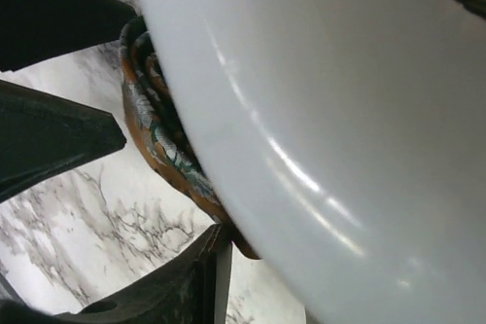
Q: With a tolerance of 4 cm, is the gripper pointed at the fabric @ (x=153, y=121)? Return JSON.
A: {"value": false}
